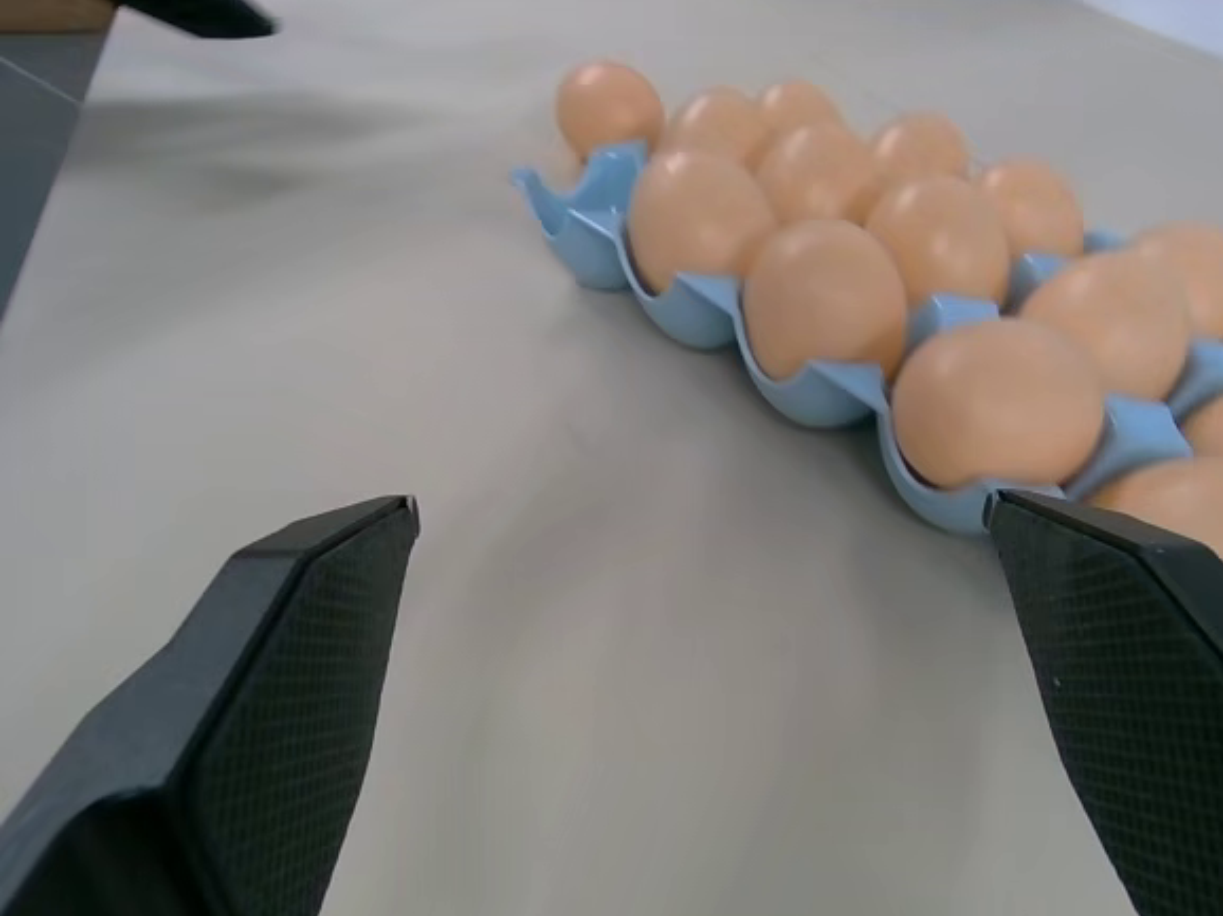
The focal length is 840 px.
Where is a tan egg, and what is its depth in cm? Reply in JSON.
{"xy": [999, 398], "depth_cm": 17.6}
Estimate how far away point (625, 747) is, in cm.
15.0
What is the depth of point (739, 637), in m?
0.172
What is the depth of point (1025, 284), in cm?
23.7
